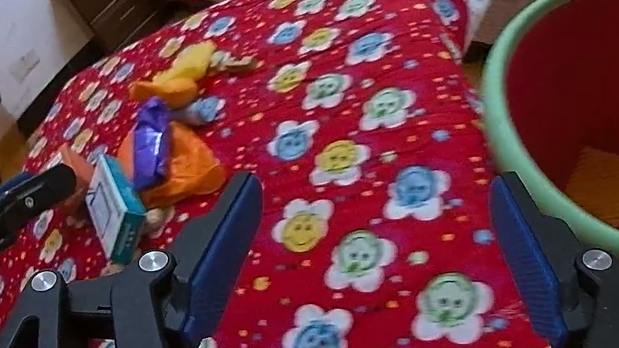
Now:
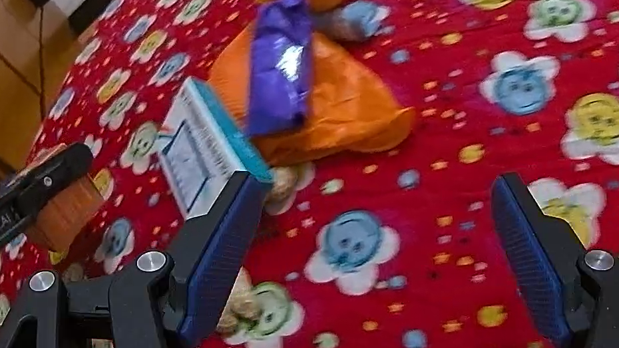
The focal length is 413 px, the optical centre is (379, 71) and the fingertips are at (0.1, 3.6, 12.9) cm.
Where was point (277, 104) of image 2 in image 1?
[146, 168]
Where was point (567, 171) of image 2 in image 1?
[310, 193]
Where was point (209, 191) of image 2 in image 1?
[112, 226]
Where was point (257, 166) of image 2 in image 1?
[136, 206]
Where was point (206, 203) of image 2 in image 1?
[111, 236]
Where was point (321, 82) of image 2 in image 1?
[178, 154]
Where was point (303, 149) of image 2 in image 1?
[165, 196]
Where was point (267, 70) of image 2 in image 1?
[142, 148]
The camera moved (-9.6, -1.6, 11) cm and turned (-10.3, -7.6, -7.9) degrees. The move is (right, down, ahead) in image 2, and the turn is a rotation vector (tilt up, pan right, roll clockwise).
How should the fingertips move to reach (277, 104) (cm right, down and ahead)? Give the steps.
In image 1: (146, 168)
Lens distortion: too large to triangulate
Estimated depth ≈ 18.6 cm
Right of the camera = (x − centre x) × depth / focal length = (277 − 379) × 18.6 / 413 = -4.6 cm
Down from the camera = (y − centre y) × depth / focal length = (104 − 71) × 18.6 / 413 = 1.5 cm
From the fingertips = (right, down, depth) − fingertips = (-4.6, 1.5, 18.6) − (0.1, 3.6, 12.9) = (-4.7, -2.1, 5.7) cm
If I closed now, would that point be between the fingertips? no
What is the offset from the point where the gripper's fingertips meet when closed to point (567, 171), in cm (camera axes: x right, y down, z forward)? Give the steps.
In image 1: (310, 193)
Lens distortion: too large to triangulate
Estimated depth ≈ 15.8 cm
Right of the camera ≈ 7.9 cm
Down from the camera ≈ 4.2 cm
From the fingertips = (right, down, depth) − fingertips = (7.9, 4.2, 15.8) − (0.1, 3.6, 12.9) = (7.8, 0.6, 2.9) cm
If I closed now, would that point be between the fingertips? no
